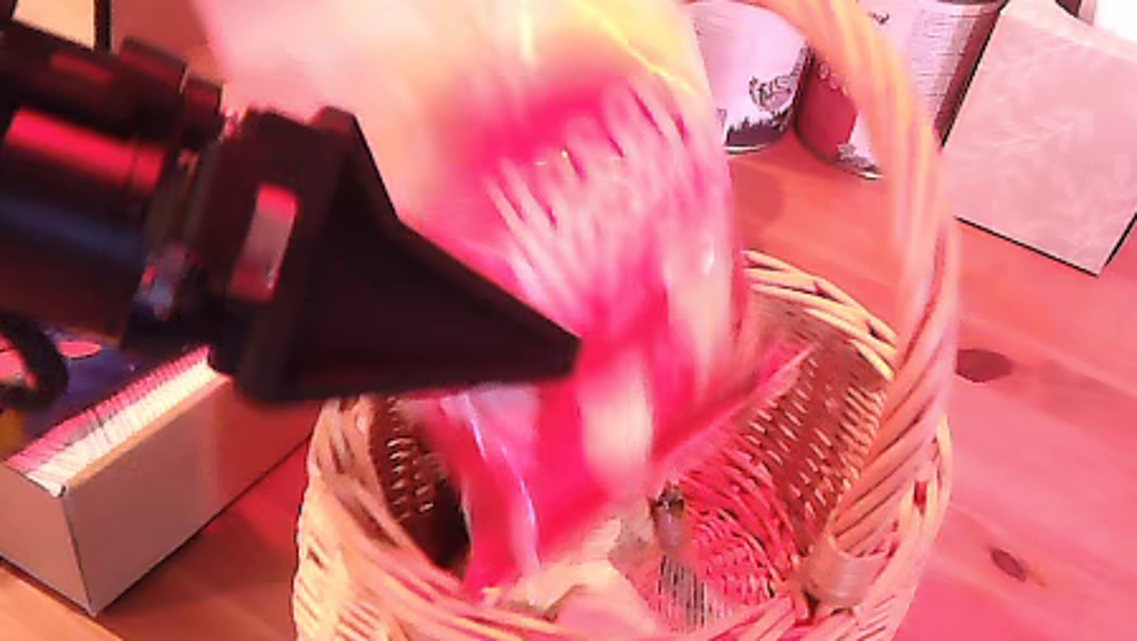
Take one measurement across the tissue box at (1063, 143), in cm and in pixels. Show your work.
Actual size ~ 12.1 cm
Opposite edges: (1022, 242), (1110, 34)
Size in pixels = sqrt((1110 - 1022)**2 + (242 - 34)**2) = 226 px
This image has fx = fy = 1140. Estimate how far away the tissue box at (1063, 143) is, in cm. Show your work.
Depth = focal length * actual size / size in pixels = 1140 * 12.1 / 226 = 61.0 cm
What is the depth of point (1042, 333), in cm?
62.5
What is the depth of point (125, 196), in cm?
22.2
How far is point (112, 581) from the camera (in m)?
0.421
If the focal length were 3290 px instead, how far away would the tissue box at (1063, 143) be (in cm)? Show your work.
Depth = focal length * actual size / size in pixels = 3290 * 12.1 / 226 = 176.1 cm
